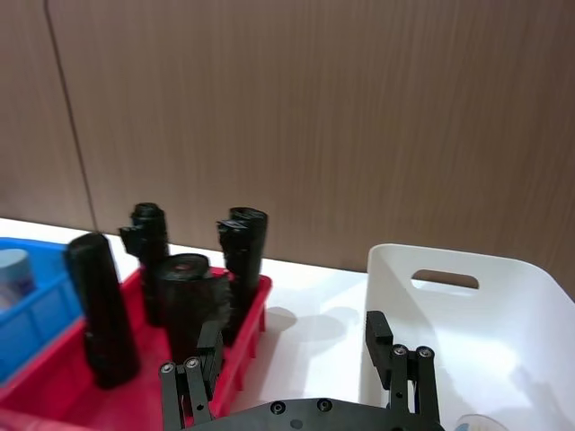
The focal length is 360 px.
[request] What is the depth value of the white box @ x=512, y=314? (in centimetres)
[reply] Approximately 42.1 centimetres.
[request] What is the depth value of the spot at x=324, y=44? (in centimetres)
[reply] Approximately 47.9 centimetres.
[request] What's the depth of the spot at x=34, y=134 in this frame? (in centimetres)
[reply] Approximately 65.1 centimetres.
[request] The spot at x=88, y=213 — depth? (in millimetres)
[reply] Approximately 694 millimetres.
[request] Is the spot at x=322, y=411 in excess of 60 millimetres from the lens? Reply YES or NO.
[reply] YES.
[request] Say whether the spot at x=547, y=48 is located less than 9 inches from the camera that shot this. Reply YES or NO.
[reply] NO.
